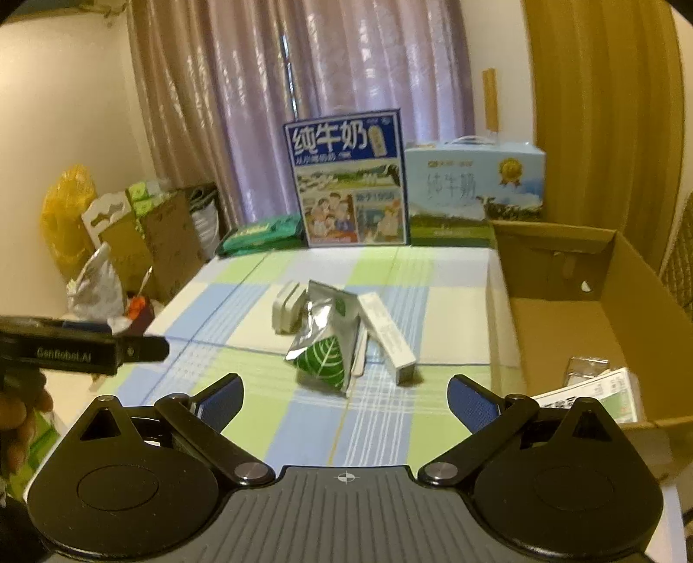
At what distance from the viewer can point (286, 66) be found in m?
1.212

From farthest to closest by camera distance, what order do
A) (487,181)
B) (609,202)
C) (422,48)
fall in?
(422,48), (609,202), (487,181)

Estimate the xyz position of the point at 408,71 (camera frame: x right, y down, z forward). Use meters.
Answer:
(0.283, -1.016, 1.167)

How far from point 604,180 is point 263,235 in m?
0.836

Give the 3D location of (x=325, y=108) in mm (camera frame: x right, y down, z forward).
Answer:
(-88, -896, 1332)

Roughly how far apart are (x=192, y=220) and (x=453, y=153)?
1.297 m

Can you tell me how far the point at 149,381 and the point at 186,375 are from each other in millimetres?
70

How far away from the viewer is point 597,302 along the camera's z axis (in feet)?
1.350

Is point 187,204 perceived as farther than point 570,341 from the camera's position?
Yes

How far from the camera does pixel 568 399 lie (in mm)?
201

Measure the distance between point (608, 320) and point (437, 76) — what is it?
1251 millimetres

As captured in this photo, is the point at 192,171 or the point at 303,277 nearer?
the point at 303,277

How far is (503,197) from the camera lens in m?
0.537

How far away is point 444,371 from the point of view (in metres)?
0.376

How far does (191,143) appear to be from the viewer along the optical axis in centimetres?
154.6

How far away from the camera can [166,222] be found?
3.928 ft

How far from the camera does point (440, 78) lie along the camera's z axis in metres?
1.129
